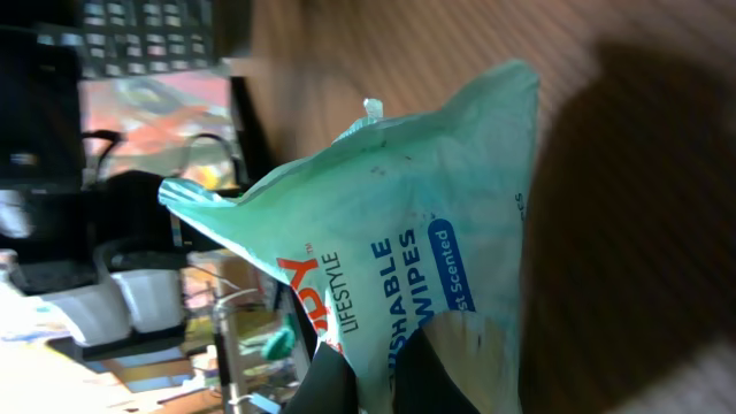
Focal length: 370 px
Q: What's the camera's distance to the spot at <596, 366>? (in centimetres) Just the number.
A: 9.4
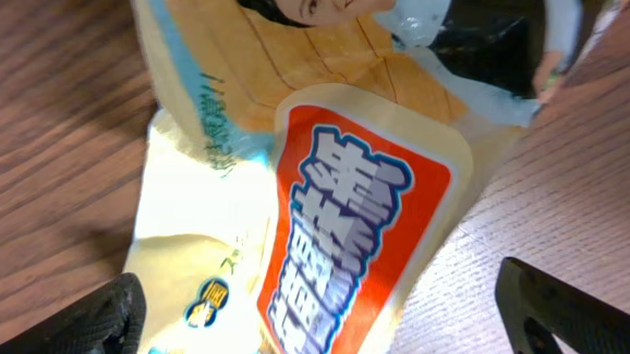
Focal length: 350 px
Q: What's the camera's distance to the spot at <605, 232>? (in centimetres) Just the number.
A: 15.2
